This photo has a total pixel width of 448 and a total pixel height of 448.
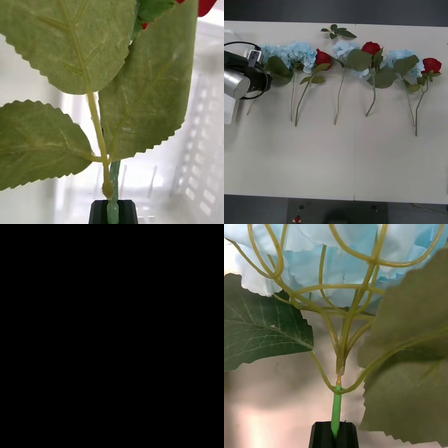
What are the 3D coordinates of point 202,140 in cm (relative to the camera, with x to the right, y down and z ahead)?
(16.7, 5.2, 33.7)

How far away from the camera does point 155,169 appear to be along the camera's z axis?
352 mm

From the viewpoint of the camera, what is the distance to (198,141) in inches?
13.55

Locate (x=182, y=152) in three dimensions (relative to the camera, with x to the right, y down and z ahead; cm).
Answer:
(13.6, 7.9, 35.6)

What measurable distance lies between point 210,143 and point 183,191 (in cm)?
12.3

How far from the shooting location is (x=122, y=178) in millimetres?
340

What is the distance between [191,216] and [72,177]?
0.239 m

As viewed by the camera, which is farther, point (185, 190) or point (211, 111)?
point (185, 190)

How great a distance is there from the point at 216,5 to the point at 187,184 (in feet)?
1.059

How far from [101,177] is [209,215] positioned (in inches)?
7.75

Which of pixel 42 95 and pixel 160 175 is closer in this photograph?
pixel 42 95

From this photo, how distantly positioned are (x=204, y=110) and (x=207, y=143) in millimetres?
60

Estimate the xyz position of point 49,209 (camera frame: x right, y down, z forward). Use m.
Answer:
(-0.116, 0.180, 0.331)

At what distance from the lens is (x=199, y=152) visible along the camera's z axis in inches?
13.40

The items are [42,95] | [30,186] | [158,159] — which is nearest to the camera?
[42,95]

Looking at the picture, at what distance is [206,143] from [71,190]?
0.258 metres

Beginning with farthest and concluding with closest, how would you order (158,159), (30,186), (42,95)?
(158,159), (30,186), (42,95)

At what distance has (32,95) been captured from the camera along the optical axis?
0.912 feet

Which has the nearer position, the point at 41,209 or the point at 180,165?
the point at 41,209

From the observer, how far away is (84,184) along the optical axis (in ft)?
1.075

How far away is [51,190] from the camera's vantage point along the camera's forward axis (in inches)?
12.70

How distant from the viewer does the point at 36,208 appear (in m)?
0.326

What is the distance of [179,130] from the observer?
1.129 feet
